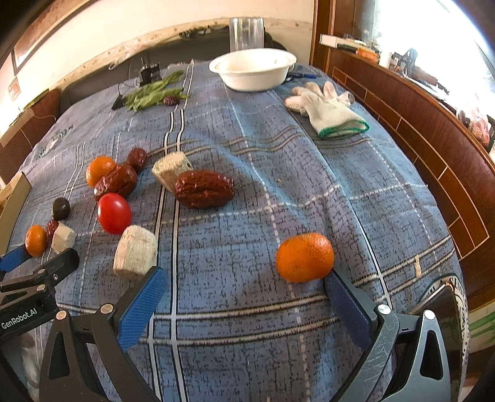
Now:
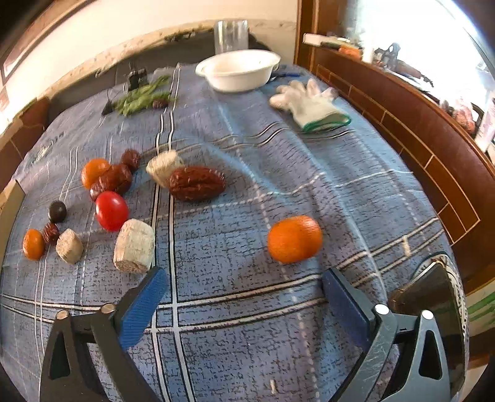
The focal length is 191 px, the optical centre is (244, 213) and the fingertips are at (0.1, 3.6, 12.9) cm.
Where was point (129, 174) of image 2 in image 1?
[134, 175]
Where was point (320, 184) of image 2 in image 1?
[335, 198]
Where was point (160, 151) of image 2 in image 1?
[168, 151]
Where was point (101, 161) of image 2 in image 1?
[107, 159]
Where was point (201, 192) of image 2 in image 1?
[208, 199]
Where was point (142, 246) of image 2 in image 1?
[143, 256]
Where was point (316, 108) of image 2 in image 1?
[333, 113]
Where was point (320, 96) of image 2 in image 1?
[336, 100]
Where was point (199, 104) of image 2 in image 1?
[212, 102]
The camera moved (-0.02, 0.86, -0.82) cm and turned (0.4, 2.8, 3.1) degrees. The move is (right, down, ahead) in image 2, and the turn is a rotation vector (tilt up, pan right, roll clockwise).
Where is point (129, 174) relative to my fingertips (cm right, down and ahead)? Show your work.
In image 1: (134, 175)
Lens distortion: too large to triangulate
Depth by eye ≈ 14.6 cm
Right of the camera ≈ -10.4 cm
Down from the camera ≈ -3.5 cm
Offset = (right, down, depth) - fingertips = (-10.4, -3.5, 14.6) - (0.1, 3.6, 12.9) = (-10.5, -7.1, 1.7) cm
Would the fingertips close on that exact spot? no
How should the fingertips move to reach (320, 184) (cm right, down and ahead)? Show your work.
In image 1: (335, 198)
Lens distortion: small
Without the rotation = (335, 198) rotated by (-0.4, -2.8, -3.1) degrees = (323, 195)
Disparity in y = 195 - 184 = 11 px
Pixels from centre = 195 - 213 = -18 px
Depth = (focal length · move down - pixels from centre · move ahead) / disparity = (191 · 0.86 - (-18) · (-0.82)) / 11 = (164.26 - 14.76) / 11 = 149.5 / 11 = 13.6 cm
Right of the camera ≈ 5.8 cm
Down from the camera ≈ -2.2 cm
Offset = (right, down, depth) - fingertips = (5.8, -2.2, 13.6) - (0.1, 3.6, 12.9) = (5.7, -5.8, 0.7) cm
Would the fingertips close on that exact spot? no
